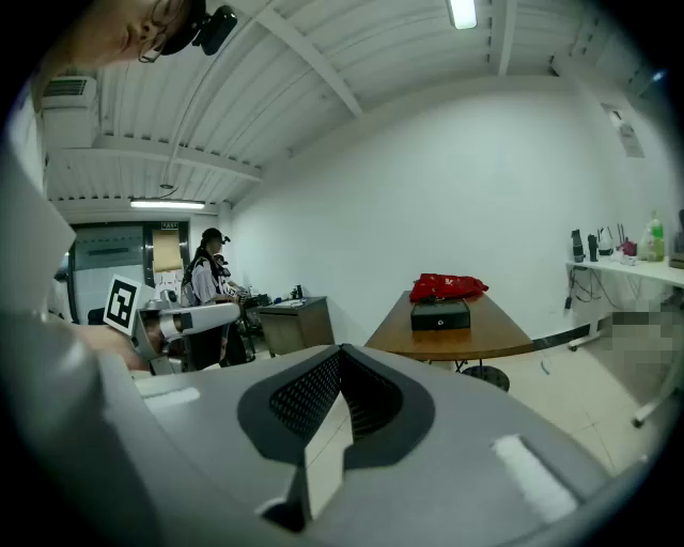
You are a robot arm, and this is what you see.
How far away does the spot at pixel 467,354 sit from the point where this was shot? 0.402 meters
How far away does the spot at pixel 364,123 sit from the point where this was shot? 1.362 meters
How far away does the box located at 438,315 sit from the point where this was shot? 0.591 meters
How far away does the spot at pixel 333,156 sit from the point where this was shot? 1.595 meters
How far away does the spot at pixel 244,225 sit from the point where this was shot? 2.657 meters
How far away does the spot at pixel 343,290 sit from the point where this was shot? 1.749 meters
